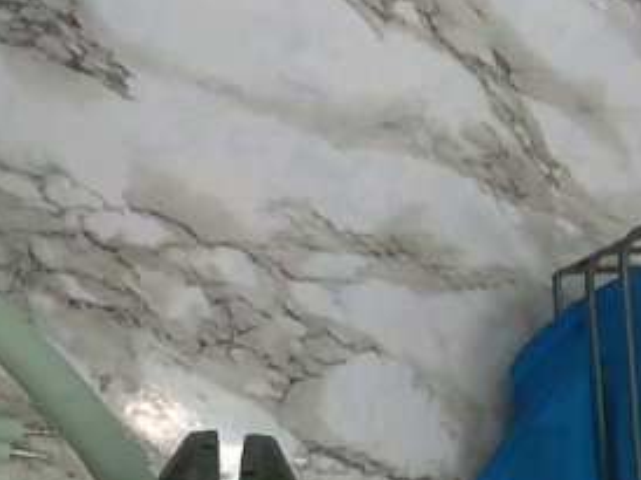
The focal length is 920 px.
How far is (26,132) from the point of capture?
0.365 meters

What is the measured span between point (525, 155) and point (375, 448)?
0.156 metres

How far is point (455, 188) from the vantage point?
1.404 feet

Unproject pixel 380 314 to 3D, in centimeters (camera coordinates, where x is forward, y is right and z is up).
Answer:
(40.5, 2.6, -3.3)

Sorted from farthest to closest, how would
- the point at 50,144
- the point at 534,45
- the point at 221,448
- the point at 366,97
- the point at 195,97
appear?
the point at 534,45 → the point at 366,97 → the point at 195,97 → the point at 50,144 → the point at 221,448

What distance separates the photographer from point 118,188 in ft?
1.229

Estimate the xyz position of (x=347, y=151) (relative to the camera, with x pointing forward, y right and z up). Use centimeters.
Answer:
(41.2, 1.1, 3.9)

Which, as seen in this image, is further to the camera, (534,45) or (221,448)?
(534,45)

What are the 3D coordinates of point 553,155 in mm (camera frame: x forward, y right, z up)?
(449, 110, 40)

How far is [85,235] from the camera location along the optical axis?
36.7cm

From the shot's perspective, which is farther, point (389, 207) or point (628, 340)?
point (389, 207)

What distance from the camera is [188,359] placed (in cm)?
37.3

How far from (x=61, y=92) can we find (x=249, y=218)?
0.093m

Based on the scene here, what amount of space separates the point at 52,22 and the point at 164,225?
0.095 meters

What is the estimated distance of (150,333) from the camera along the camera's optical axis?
369mm

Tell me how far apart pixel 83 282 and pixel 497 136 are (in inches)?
8.02

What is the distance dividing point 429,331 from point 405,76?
117 mm

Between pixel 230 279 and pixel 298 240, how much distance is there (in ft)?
0.116

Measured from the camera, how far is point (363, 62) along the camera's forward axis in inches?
16.63

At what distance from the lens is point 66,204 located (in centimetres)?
36.6

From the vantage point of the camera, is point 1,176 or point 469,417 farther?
point 469,417

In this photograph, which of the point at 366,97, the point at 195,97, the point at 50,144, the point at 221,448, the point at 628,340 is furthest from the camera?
the point at 366,97

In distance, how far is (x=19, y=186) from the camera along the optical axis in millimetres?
361
